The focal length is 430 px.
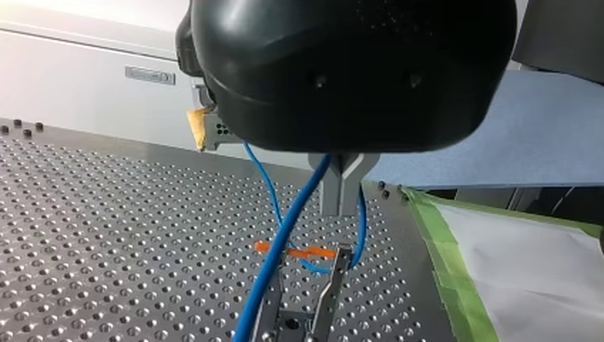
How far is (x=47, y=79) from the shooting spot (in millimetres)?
1023

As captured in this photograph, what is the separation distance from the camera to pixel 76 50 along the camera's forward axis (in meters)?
1.000

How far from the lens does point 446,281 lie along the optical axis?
0.459 metres

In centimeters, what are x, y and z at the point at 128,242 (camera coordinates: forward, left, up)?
(41.6, 17.0, -5.6)

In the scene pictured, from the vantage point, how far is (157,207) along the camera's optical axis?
48.4cm

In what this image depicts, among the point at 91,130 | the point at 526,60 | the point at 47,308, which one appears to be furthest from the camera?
the point at 526,60

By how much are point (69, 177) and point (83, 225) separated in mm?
109

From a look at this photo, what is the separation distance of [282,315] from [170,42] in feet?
3.326

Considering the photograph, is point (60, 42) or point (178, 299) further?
point (60, 42)

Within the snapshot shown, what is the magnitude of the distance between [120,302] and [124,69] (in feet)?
2.703

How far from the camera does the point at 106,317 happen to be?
330 mm

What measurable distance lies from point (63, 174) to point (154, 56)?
0.591 m

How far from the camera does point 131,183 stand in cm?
52.2

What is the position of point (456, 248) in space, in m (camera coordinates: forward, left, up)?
(0.526, -0.182, -0.078)

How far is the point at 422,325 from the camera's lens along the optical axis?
1.275ft

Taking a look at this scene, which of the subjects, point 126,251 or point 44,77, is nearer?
point 126,251

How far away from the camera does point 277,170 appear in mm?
635
